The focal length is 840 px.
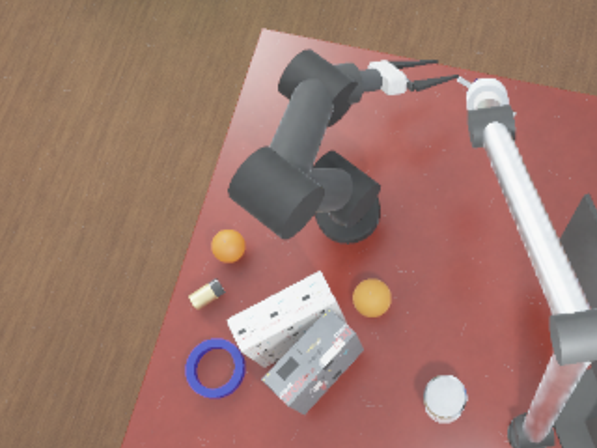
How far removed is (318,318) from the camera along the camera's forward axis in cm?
145.6

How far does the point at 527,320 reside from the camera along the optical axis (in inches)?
61.36

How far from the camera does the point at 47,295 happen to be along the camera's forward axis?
8.372 feet

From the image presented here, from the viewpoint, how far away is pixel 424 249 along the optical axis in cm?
162.6

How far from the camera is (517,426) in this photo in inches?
54.84

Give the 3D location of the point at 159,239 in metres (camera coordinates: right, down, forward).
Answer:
(-0.404, 0.044, 2.552)

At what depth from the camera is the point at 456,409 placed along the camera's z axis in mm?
1427

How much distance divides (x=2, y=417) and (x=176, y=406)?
3.458 feet

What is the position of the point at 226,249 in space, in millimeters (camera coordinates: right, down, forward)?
(-133, 46, 1624)

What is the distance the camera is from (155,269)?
8.292 ft

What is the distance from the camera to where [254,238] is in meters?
1.68

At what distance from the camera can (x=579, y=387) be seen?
150.1cm

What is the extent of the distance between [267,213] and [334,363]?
341 millimetres

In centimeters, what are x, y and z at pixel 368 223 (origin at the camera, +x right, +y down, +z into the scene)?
(13.5, -0.2, 162.1)
